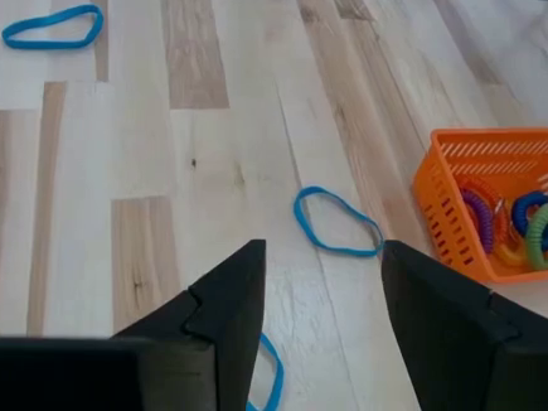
**Question:** How far is the orange tray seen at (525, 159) from the end effector fingertips? (in centimeters)
**Answer:** 30

